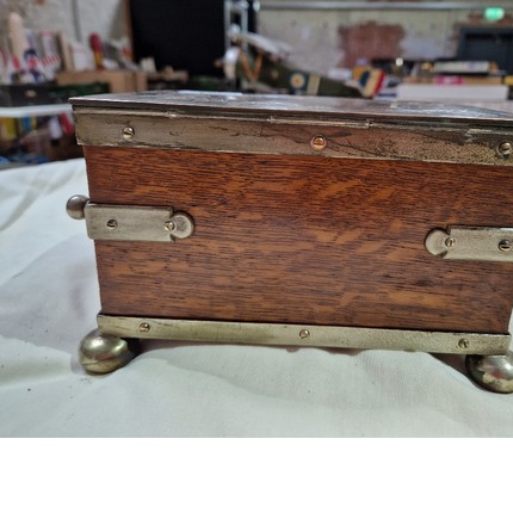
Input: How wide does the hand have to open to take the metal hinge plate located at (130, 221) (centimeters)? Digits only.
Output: 1.5
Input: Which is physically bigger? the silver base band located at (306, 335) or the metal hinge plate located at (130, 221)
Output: silver base band
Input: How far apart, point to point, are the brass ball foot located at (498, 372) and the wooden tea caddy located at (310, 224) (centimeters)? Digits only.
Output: 11.0
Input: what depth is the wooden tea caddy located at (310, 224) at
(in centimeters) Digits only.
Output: 24.4
